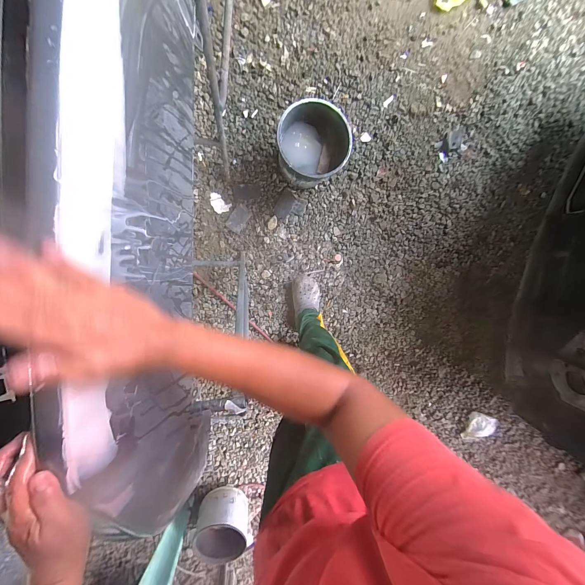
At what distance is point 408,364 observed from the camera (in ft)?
4.179

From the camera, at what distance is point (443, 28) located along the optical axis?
1052mm

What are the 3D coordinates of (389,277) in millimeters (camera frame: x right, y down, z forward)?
(451, -72, 1197)

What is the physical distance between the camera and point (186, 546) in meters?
1.285

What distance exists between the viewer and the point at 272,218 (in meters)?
1.117

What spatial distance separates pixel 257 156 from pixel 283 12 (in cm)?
55.3

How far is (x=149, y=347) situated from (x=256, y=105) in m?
1.126

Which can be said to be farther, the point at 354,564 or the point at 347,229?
the point at 347,229

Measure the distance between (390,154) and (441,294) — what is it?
676 mm

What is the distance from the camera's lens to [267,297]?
1.163 metres

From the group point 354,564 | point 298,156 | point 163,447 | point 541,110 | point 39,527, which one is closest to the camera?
point 354,564

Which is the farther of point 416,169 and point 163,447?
point 416,169

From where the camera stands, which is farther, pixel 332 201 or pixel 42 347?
pixel 332 201

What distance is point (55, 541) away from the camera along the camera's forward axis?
274 mm

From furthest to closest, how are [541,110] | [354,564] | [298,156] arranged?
1. [541,110]
2. [298,156]
3. [354,564]

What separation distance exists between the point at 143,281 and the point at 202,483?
1.333 metres

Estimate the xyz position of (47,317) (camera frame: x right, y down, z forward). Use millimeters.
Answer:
(-215, 22, 226)

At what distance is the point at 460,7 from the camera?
1036 mm

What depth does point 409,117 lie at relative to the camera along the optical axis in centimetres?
109.8

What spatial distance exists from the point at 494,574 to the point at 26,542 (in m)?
0.411

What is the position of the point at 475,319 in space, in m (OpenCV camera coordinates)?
(0.887, 0.129, 1.245)

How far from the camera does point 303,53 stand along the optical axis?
1044 millimetres

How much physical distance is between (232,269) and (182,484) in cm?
78.1
